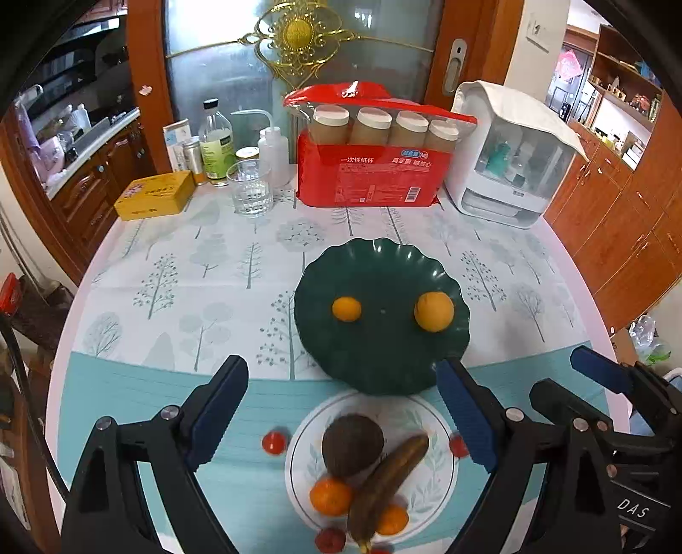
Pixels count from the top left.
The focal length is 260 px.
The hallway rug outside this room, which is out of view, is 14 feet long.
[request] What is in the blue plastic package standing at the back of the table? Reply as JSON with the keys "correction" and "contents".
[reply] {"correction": "The package is red, not blue.", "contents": "stacks of paper cups"}
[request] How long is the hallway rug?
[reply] 14 feet long
[request] Along the viewing direction, how far away is the tree-patterned tablecloth near (205, 273) (inches)? Reply in plain English.
[reply] Roughly 14.7 inches.
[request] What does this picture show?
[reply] It shows a table with fruit on and around two plates, household items along its far edge, and black gripper arms in the foreground.
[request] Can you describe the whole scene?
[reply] A round-edged table is covered with a white and teal cloth printed with trees, and fruit sits on a dark green plate and a white patterned one. A red package, a clear-fronted white container, bottles and a glass stand at the back. Behind the table are wooden cabinets and a glass-paneled door with a gold ornament, and black gripper arms reach in from the bottom.
[request] Depth reading at the larger yellow-orange citrus near (434, 312) (inches)? Reply in plain English.
[reply] About 12.4 inches from the camera.
[request] I need to know which of the small orange mandarin near (346, 309) and the dark green scalloped plastic plate near (375, 264) is farther from the camera. Reply in plain English.
[reply] The dark green scalloped plastic plate, it's more distant.
